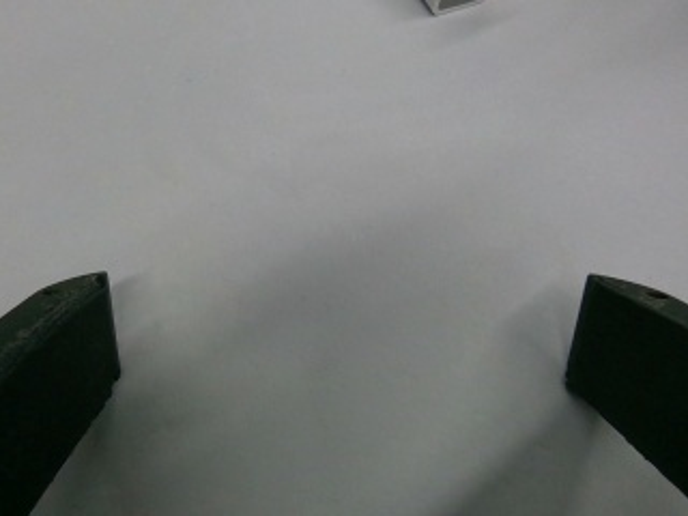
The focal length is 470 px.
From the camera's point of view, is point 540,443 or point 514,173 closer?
point 540,443

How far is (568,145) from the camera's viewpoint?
0.425 feet

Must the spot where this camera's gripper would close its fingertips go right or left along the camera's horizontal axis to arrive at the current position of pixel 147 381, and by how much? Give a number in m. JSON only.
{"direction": "left", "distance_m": 0.040}

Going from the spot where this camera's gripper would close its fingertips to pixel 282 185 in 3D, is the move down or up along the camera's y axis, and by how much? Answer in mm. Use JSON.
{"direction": "up", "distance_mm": 26}

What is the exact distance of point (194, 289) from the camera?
0.104 m

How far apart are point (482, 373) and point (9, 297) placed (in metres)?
0.106

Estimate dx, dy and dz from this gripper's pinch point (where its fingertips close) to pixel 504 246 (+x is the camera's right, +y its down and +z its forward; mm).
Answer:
(39, -10, 1)

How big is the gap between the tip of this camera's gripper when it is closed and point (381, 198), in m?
0.025

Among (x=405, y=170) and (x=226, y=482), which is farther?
(x=405, y=170)

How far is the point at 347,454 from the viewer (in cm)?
9.2

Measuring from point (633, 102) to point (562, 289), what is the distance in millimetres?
66

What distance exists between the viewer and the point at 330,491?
0.291ft

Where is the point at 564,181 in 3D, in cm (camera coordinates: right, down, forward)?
(5.6, -1.9, 12.4)

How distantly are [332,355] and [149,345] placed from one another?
0.040 meters

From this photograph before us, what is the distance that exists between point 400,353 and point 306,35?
0.328 ft

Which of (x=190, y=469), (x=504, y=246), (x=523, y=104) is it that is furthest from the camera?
(x=523, y=104)

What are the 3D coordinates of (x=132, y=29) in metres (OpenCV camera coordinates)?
(-0.066, -0.071, 0.139)

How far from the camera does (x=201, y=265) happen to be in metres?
0.107

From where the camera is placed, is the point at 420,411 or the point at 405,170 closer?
the point at 420,411

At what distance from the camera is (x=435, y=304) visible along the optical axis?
4.20 inches

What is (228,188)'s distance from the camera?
11.6 cm

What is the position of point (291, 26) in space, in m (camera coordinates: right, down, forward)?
(-0.017, -0.072, 0.143)

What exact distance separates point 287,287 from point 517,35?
0.108 meters

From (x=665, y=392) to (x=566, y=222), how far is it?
55 millimetres

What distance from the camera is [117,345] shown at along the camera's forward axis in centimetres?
9.7

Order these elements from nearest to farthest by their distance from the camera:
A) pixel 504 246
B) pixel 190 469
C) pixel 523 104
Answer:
pixel 190 469 → pixel 504 246 → pixel 523 104

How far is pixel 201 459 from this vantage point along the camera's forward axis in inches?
3.50
